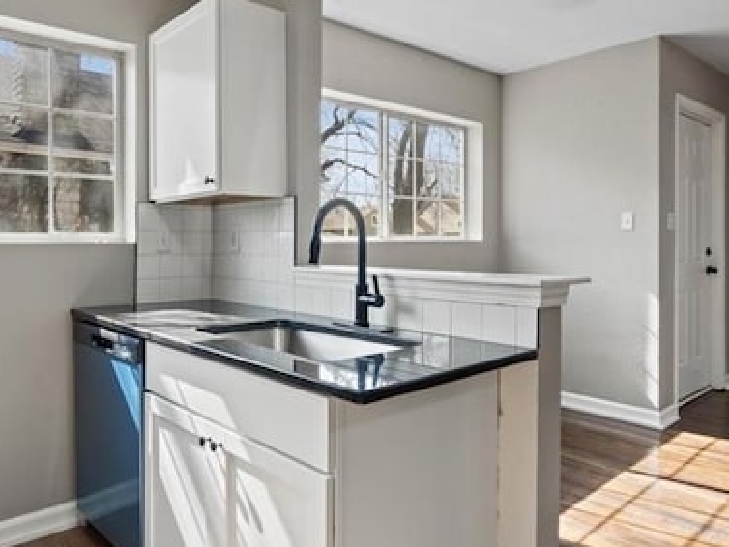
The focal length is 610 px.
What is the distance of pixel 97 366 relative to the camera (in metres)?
2.26

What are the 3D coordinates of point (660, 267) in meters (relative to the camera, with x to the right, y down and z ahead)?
(1.77, -0.04, 3.74)

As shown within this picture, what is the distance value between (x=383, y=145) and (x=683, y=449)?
2.46 metres

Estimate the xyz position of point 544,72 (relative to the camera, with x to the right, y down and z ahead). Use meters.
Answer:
(1.27, -1.44, 4.32)

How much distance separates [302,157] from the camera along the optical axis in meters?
2.43

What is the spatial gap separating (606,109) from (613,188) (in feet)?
1.70

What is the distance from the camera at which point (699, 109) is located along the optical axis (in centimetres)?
419

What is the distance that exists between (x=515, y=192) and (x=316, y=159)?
250 centimetres

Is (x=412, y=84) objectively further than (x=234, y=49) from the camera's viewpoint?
Yes

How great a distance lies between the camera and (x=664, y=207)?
3.76m

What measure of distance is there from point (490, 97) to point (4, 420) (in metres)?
3.72

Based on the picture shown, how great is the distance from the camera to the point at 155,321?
2126 mm

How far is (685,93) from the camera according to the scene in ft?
13.2

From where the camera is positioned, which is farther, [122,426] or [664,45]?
[664,45]

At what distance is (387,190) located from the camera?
4027 millimetres

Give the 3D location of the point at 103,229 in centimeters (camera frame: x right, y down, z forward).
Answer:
(-116, -20, 265)

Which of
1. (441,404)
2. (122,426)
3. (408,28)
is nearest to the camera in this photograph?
(441,404)

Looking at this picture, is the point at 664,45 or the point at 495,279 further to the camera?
the point at 664,45

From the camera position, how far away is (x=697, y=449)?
11.3 feet

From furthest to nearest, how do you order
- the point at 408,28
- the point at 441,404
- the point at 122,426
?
the point at 408,28
the point at 122,426
the point at 441,404

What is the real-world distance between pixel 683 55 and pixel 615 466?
2.67 metres

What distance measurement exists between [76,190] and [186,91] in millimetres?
674

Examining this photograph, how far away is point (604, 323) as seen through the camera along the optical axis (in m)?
4.00
